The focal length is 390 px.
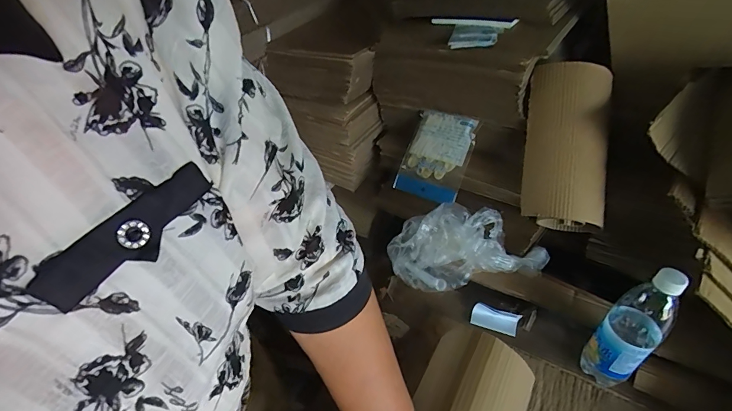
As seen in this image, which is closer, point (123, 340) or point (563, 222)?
point (123, 340)

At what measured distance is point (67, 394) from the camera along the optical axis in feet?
0.51

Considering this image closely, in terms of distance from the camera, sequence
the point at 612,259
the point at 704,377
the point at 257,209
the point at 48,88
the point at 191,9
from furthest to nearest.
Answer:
1. the point at 612,259
2. the point at 704,377
3. the point at 257,209
4. the point at 191,9
5. the point at 48,88

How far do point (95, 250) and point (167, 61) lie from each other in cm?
8.8

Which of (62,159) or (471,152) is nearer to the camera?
(62,159)

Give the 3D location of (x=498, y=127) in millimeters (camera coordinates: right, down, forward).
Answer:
(248, -146, 727)

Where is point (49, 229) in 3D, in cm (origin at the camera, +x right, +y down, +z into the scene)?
(-12.1, 0.9, 14.9)

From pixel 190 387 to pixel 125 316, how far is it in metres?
0.05

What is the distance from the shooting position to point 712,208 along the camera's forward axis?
0.55 meters

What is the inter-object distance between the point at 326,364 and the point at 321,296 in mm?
77

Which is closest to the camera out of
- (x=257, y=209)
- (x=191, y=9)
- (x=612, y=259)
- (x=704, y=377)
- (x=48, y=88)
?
(x=48, y=88)

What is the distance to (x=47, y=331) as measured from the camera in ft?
0.50

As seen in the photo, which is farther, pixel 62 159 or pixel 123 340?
pixel 123 340

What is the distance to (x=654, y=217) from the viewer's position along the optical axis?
653 mm

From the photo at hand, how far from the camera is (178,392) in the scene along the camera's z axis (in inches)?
7.38

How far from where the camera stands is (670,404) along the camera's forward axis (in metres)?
0.58

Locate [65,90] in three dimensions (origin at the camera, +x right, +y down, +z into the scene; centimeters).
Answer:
(-11.7, -4.5, 15.1)

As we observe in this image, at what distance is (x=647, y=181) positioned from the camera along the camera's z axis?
2.118ft

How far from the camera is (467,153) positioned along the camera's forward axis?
758 millimetres

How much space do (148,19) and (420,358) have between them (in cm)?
65.4

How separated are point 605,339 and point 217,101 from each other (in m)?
0.61

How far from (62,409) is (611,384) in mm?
695

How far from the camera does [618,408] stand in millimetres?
583
